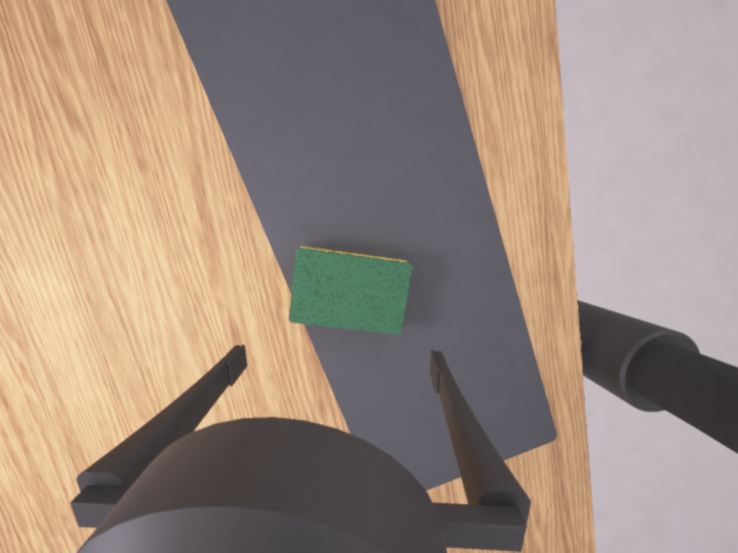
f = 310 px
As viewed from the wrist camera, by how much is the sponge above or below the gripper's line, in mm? 1 up
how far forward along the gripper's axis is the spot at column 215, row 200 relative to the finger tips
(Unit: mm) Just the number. 128
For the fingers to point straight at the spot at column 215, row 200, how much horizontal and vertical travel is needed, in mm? 125 to the left; 77 up
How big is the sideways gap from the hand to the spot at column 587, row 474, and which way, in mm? 262 to the right
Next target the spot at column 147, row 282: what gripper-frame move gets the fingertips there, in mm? 189 to the left; 5 up; 110 forward
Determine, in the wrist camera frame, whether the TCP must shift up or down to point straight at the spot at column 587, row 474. down
